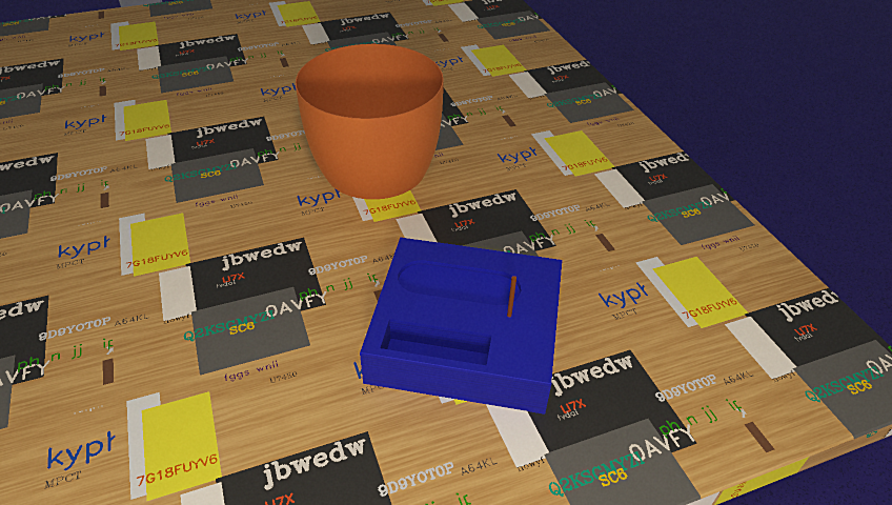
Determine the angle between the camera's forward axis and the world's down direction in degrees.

46

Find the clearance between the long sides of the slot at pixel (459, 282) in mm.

42

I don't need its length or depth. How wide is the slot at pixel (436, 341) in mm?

32

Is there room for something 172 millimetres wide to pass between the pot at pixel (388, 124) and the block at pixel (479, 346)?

No

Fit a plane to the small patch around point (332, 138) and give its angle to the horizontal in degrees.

88

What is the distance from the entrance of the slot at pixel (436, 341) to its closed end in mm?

26

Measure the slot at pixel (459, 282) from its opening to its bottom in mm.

6

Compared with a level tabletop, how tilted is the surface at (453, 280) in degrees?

0

